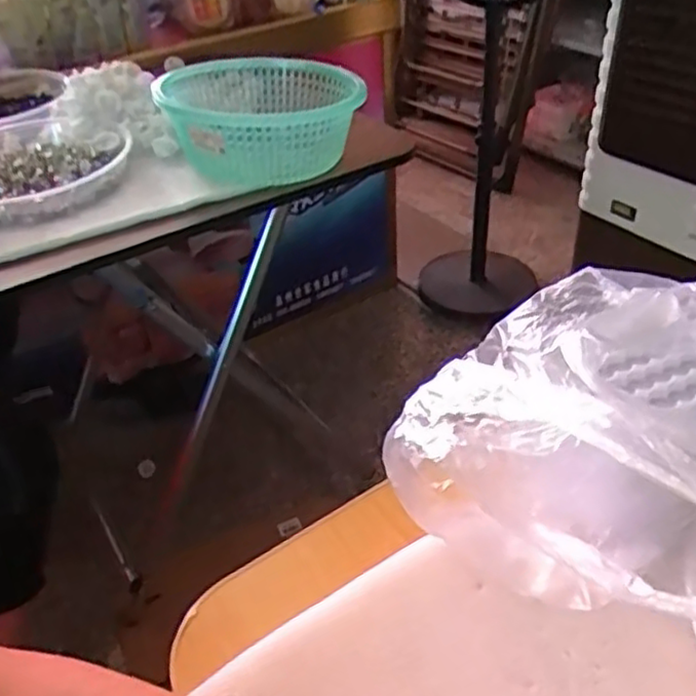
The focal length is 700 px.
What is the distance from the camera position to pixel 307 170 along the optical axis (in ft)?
2.588

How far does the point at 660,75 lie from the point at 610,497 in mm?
1178

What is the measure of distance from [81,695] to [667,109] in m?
1.342

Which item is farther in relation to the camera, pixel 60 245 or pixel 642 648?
pixel 60 245

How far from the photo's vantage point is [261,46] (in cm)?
123.5

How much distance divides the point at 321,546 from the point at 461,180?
1.986 m

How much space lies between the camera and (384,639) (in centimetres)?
33.9

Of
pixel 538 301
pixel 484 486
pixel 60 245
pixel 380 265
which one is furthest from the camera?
pixel 380 265

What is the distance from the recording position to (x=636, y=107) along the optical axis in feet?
4.209

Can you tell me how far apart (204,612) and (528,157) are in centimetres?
198.5

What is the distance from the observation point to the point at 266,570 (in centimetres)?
39.9

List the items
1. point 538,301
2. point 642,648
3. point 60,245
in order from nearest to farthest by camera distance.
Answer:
point 642,648 → point 538,301 → point 60,245

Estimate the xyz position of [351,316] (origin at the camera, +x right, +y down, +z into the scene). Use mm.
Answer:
(9, -79, 1750)

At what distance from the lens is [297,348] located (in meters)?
1.648

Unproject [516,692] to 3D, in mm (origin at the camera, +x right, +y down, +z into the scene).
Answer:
(78, 158, 321)

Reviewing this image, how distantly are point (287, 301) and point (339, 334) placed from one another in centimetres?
16.0

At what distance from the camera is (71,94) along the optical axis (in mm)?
903

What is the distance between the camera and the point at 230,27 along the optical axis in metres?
1.291

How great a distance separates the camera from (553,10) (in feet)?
6.497

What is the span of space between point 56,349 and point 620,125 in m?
1.133

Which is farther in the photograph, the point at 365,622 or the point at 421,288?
the point at 421,288

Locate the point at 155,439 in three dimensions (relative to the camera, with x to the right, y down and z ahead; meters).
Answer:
(-0.379, 0.181, 1.375)

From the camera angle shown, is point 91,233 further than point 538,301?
Yes
